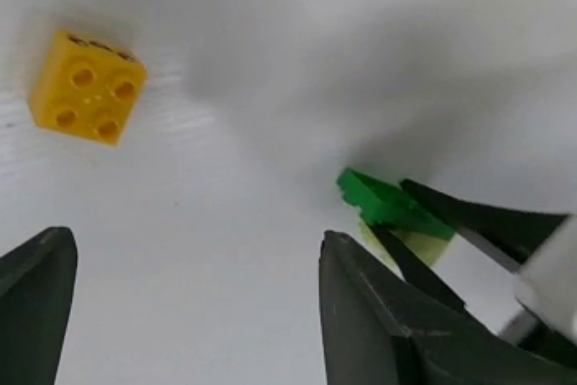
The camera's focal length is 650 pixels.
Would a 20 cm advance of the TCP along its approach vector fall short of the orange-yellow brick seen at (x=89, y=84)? no
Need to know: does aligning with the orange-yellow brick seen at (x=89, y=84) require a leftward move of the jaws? yes
